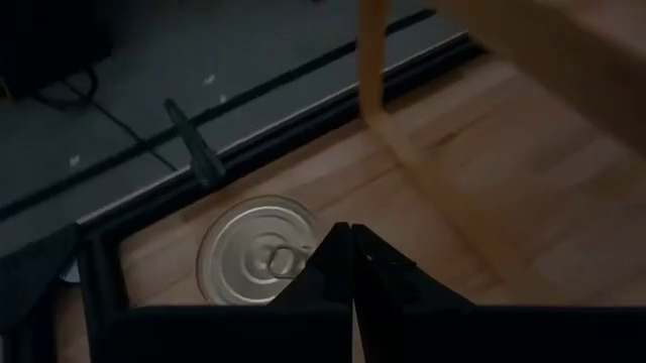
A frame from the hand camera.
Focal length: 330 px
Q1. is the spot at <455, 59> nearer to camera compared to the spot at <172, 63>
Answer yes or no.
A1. yes

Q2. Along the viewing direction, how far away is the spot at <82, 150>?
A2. 1322 millimetres

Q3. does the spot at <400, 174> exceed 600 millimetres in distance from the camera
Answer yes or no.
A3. no

